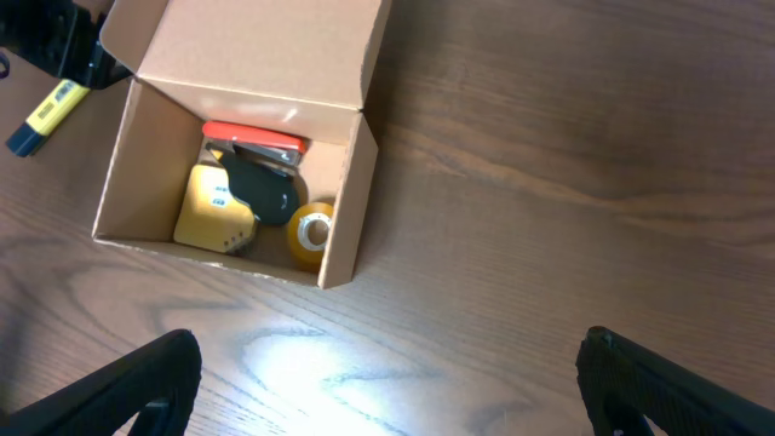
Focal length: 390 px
gap between jaw tips and the yellow roll at pixel x=316, y=212? -> 11.1 inches
